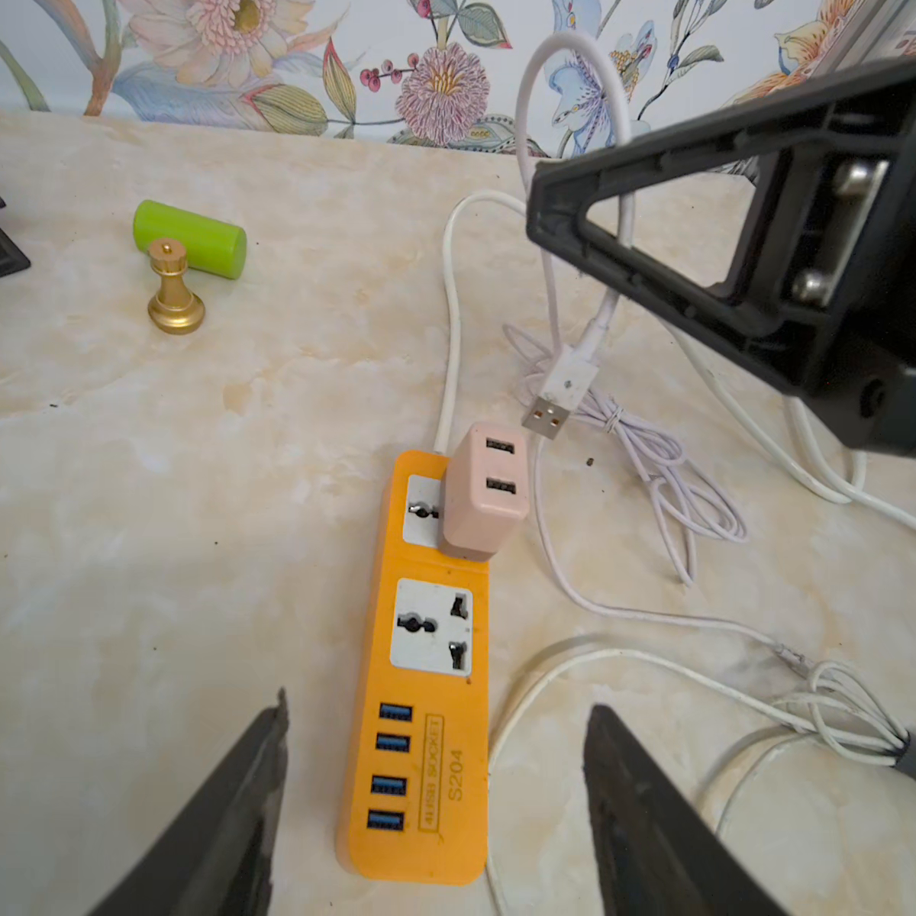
Which vertical direction in the image takes the gripper toward the orange power strip, down or up?
=> Down
Determine whether the USB plug must be displaced right or left in the image frame to align with the gripper.
=> Left
Say whether the pink adapter is more than 1.6 inches off the line the gripper points along.
=> No
If the robot picked up the orange power strip, which way would it have to carry it in the image to reach the USB plug, down or up?
=> Up
